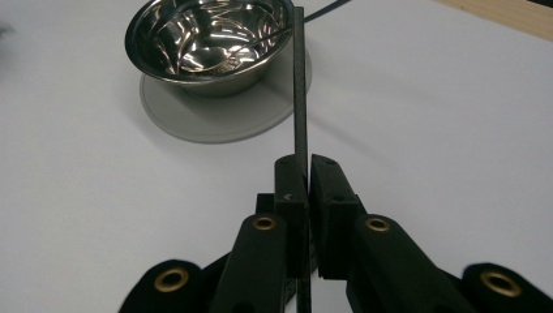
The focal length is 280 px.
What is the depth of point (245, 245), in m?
0.06
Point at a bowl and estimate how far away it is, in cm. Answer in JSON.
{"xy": [175, 26], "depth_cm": 26.1}
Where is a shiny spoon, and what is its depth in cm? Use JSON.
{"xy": [210, 59], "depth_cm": 26.3}
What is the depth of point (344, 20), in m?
0.30
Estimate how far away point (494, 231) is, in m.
0.18
